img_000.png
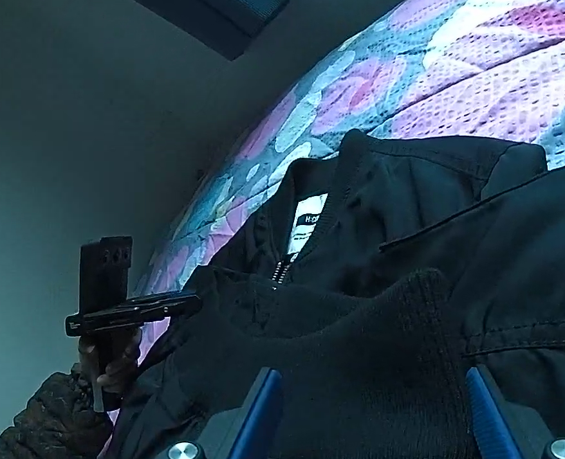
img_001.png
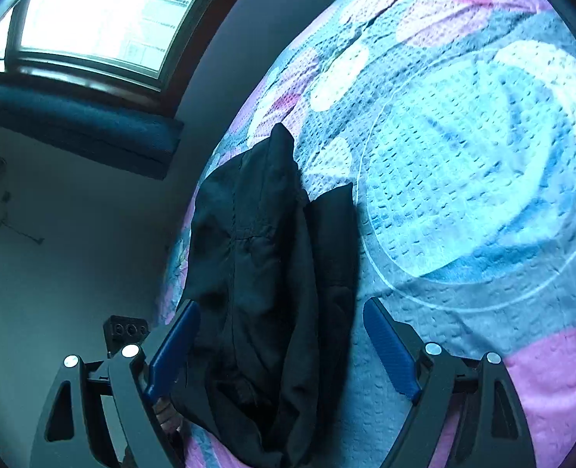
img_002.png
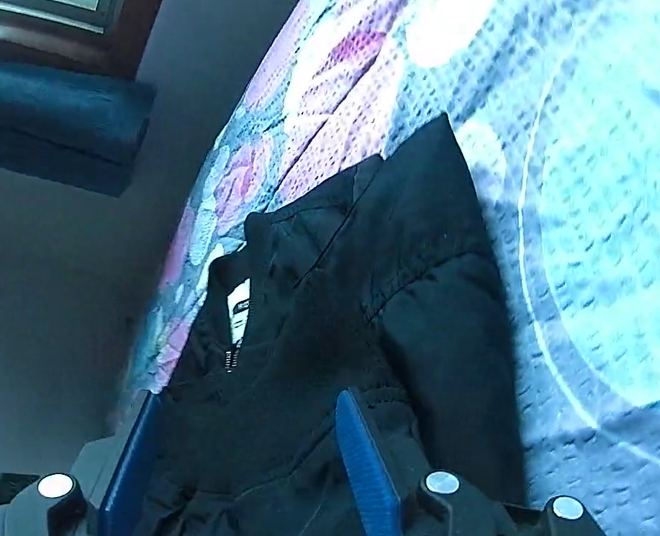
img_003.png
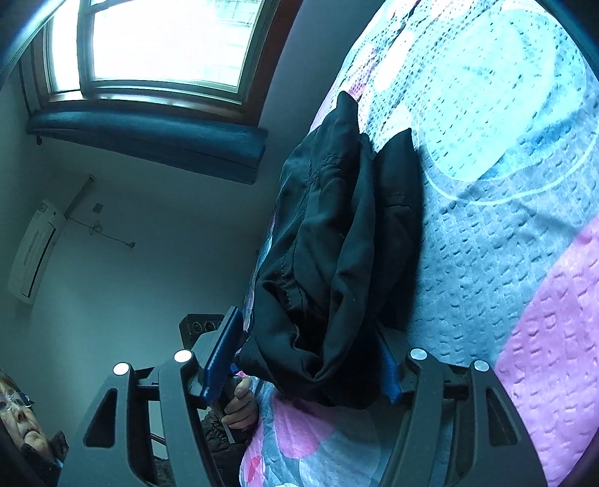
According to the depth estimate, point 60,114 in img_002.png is 67.3 centimetres from the camera.
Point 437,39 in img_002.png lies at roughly 21.5 centimetres from the camera.
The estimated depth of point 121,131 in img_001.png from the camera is 63.2 centimetres.
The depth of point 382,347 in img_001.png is 8.6 centimetres.
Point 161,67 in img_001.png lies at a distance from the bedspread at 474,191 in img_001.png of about 97.0 centimetres.
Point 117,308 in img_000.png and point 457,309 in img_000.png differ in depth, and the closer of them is point 457,309 in img_000.png.
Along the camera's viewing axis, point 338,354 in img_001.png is 12.1 centimetres out.
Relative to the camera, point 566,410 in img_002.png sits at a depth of 11.0 centimetres.
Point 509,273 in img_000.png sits 11.3 centimetres from the camera.
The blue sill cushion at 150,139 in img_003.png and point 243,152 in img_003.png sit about 44.4 centimetres from each other.
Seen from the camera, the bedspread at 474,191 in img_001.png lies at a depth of 8.6 centimetres.
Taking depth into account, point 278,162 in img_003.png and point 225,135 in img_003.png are 28.9 centimetres apart.
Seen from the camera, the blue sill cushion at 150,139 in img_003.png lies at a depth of 74.7 centimetres.
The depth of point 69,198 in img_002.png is 102.5 centimetres.
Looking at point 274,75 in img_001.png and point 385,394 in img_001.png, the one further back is point 274,75 in img_001.png.
